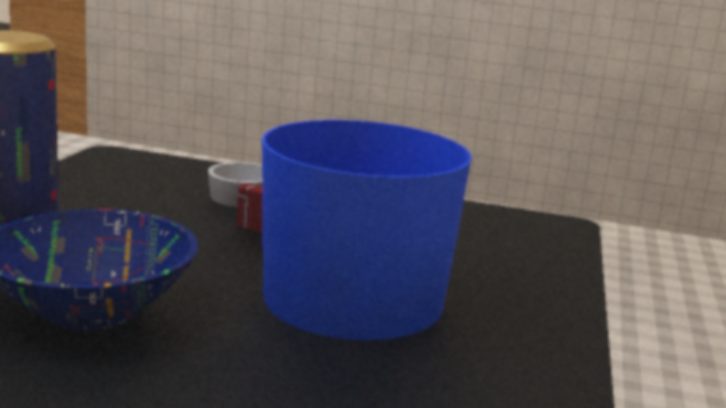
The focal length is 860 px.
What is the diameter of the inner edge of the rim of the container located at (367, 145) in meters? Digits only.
0.116
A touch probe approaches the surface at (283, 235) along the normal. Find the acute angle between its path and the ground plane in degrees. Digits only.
3
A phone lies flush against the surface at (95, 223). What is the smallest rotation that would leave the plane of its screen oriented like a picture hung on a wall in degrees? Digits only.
29
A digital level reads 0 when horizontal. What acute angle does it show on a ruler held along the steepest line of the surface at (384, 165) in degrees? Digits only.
87
